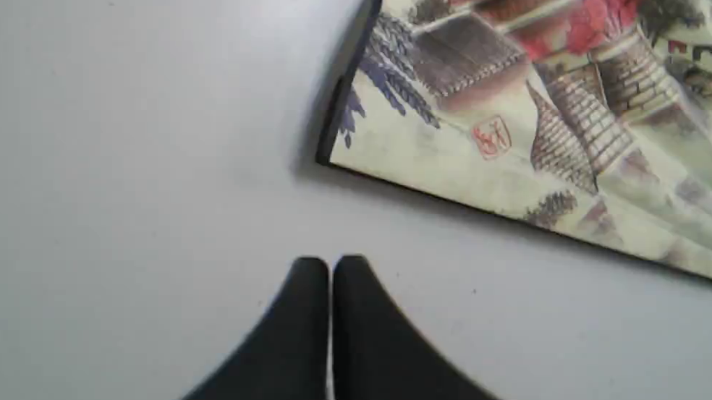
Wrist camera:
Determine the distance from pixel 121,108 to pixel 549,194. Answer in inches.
6.0
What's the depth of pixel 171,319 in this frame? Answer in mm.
199
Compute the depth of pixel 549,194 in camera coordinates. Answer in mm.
245
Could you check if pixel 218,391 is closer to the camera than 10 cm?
yes
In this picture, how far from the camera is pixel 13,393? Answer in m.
0.182
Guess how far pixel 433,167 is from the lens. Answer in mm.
224
